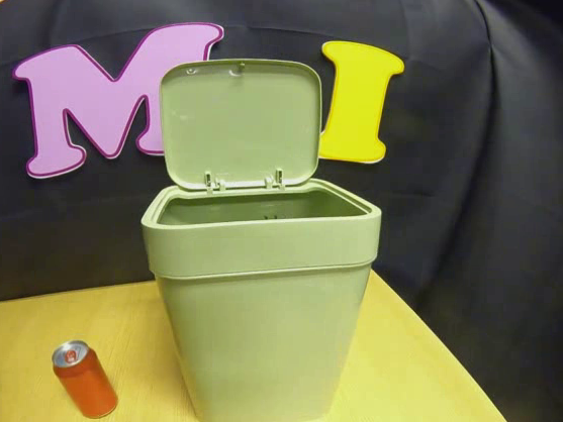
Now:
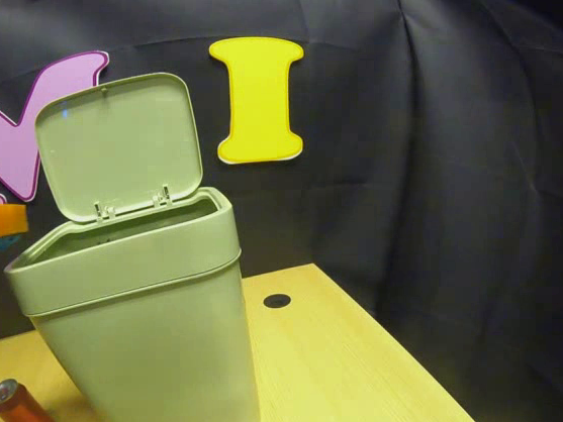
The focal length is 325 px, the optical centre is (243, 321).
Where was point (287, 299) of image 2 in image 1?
hidden
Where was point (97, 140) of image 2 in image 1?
[221, 113]
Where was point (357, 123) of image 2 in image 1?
[435, 141]
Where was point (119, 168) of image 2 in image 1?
[238, 144]
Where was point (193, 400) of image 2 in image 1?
[290, 379]
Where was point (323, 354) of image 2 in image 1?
[382, 350]
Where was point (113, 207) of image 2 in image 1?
[224, 180]
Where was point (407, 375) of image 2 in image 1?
[453, 378]
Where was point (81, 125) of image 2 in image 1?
[208, 96]
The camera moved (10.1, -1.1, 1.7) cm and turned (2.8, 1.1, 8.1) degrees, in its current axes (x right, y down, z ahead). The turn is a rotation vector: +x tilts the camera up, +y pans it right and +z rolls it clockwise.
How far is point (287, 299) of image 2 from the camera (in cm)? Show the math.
In image 1: hidden, so can't triangulate
Estimated depth ≈ 61.9 cm
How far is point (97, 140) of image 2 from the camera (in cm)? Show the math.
In image 1: (221, 113)
Lens distortion: too large to triangulate
Estimated depth ≈ 29.5 cm
